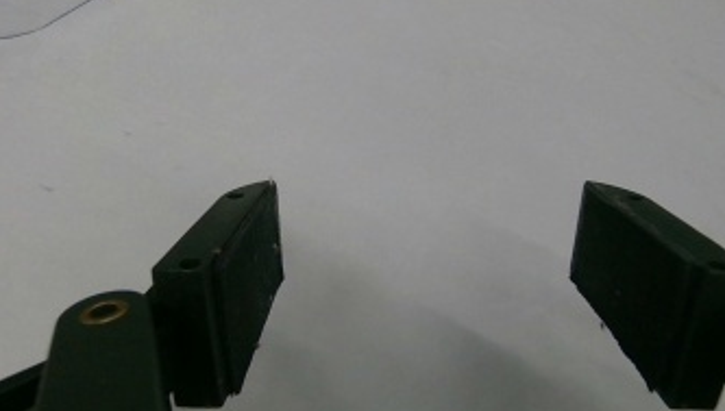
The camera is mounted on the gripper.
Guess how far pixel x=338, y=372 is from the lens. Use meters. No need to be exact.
~0.12 m.
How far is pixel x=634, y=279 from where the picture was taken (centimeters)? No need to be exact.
~8 cm.
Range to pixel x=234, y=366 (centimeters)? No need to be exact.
~7 cm.
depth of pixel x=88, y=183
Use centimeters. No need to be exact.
~14 cm.
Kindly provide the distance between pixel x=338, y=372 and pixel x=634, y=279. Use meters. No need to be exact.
~0.07 m.
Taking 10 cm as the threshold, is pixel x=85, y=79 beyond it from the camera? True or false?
True.
